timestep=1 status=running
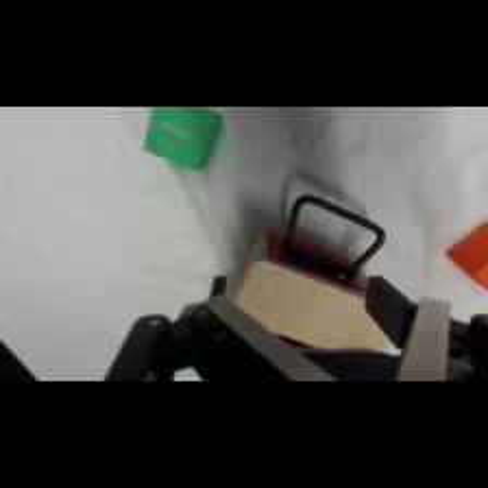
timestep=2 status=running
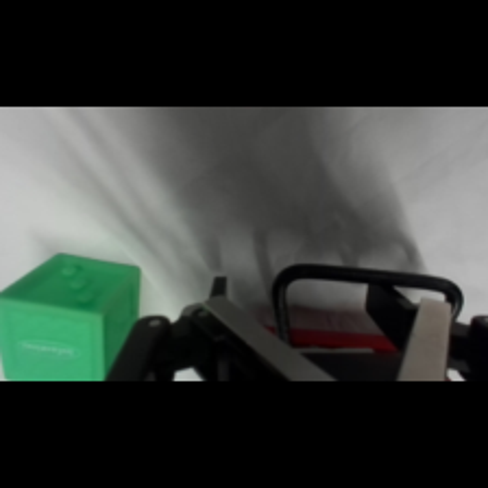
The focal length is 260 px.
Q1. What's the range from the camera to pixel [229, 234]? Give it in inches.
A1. 6.4 inches

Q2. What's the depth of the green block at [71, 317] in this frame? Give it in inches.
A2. 5.1 inches

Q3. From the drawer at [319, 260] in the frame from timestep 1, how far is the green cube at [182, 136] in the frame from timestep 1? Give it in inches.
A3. 7.1 inches

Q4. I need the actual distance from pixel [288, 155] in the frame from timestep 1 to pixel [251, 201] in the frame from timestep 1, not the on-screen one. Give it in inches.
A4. 2.6 inches

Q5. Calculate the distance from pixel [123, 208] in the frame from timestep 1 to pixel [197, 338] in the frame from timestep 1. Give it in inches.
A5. 10.8 inches

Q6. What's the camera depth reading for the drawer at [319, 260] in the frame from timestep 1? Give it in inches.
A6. 10.7 inches

